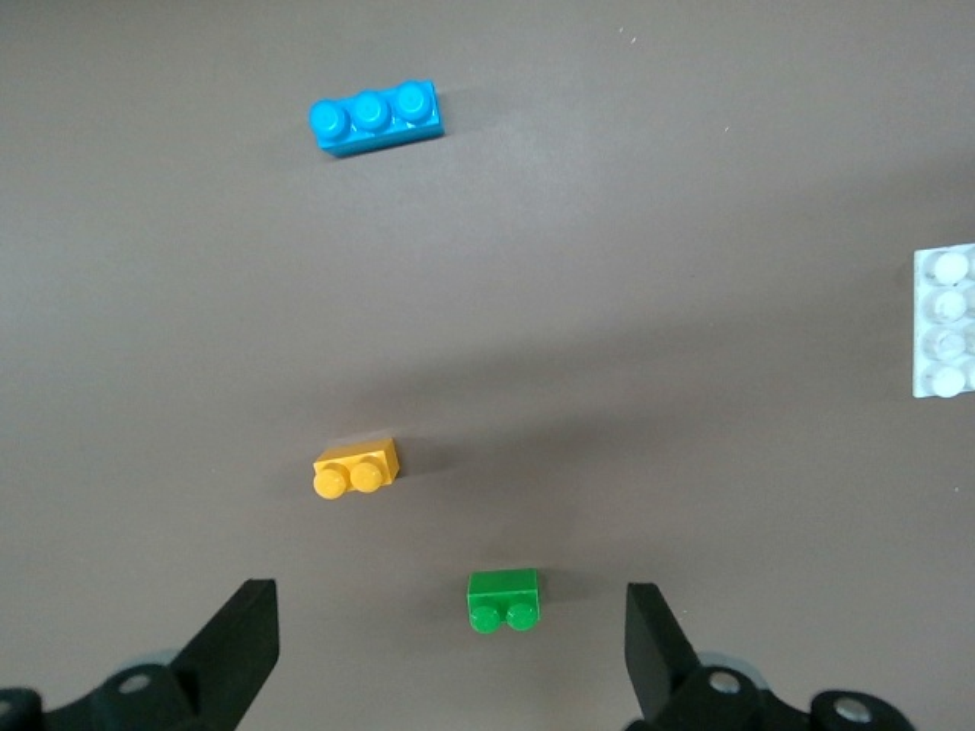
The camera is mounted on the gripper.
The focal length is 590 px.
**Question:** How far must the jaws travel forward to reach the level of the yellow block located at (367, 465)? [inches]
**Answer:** 12.4

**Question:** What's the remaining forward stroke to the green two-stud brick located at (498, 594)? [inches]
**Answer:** 13.6

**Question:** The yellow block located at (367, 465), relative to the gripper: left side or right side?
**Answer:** left

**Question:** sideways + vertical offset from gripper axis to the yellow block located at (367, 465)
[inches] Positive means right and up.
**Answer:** -3.6, -1.6

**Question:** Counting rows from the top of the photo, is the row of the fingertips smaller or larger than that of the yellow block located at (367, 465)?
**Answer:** larger

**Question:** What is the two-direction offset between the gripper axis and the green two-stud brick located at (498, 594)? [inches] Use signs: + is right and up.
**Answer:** 0.6, -6.5

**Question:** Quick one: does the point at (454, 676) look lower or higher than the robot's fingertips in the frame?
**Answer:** lower

